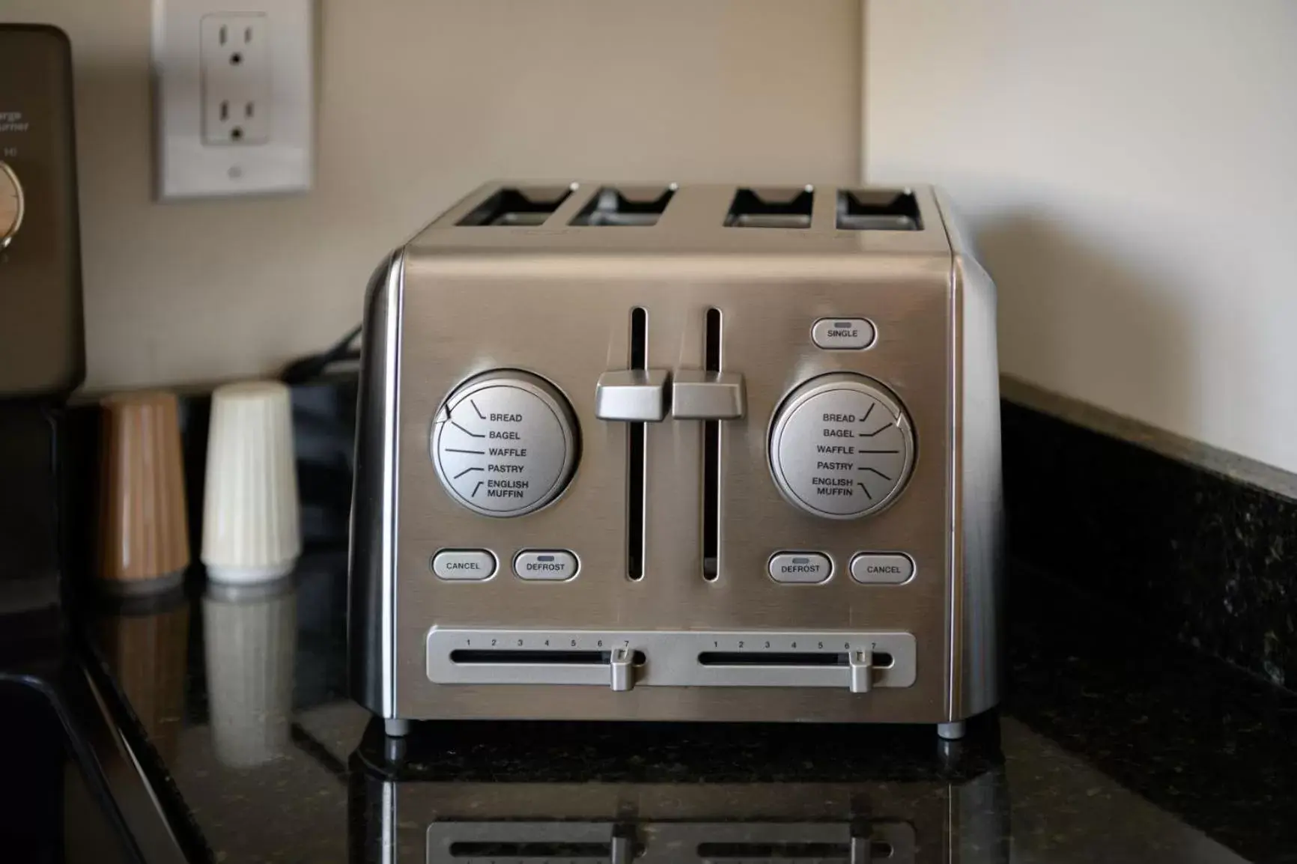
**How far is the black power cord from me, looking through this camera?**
1.30 m.

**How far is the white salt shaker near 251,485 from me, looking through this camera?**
1.22 m.

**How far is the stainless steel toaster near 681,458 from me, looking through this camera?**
1.01 m.

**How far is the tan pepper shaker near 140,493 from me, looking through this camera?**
1.21 m.

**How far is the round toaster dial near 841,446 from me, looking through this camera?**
1.00 m.

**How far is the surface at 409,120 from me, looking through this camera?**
1.31 m.

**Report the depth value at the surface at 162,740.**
1.06 m.

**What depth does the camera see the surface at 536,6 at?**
1.32 m.

